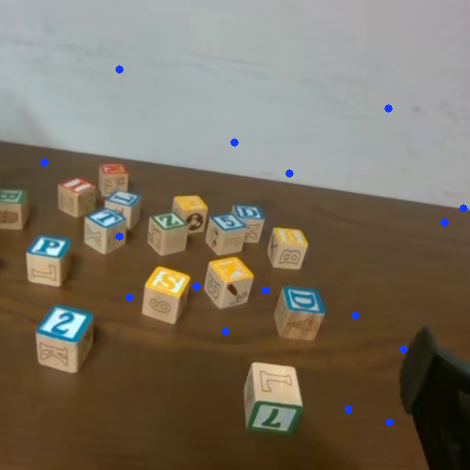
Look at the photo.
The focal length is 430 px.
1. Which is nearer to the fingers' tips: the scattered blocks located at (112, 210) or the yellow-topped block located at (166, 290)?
The yellow-topped block
